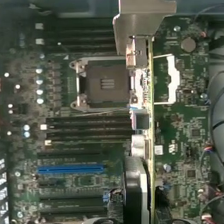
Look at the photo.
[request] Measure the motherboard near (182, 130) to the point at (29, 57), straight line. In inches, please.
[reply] ~9.3 in
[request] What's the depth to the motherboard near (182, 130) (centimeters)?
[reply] ~38.9 cm
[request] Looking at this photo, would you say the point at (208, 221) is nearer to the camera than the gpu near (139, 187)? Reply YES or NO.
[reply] NO
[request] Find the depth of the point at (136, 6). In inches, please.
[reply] ~5.1 in
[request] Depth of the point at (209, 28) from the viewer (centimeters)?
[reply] ~39.6 cm
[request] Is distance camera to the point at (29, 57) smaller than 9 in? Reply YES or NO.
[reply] NO
